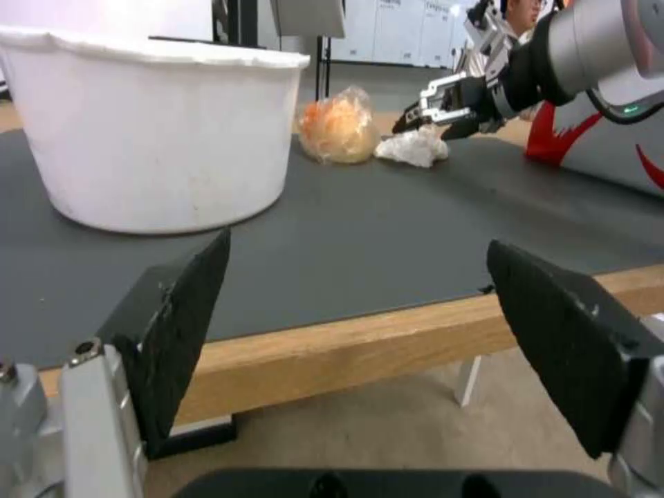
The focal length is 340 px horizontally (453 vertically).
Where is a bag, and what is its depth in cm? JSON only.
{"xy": [339, 128], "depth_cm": 39.2}
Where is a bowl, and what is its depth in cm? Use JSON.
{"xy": [152, 131], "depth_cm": 19.3}
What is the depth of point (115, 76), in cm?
17.7
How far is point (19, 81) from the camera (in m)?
0.190
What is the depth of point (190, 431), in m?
1.003
